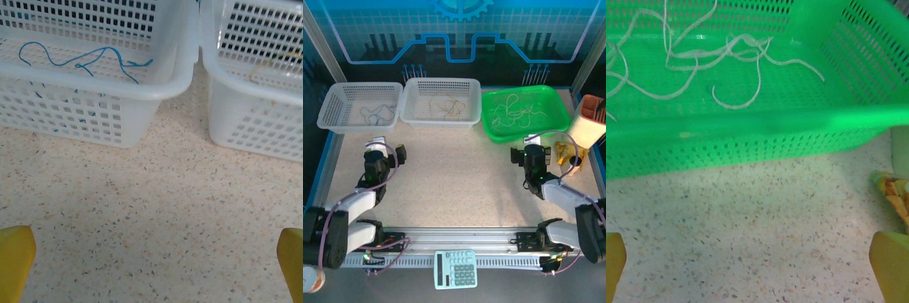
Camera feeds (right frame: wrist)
[INFO] greater camera distance (the point at column 794, row 146, the point at column 788, row 115): the point at column 794, row 146
[INFO] proximity winner the point at column 718, row 283 vs the point at column 786, row 232: the point at column 718, row 283
[INFO] the point at column 801, row 170 camera distance: 24cm
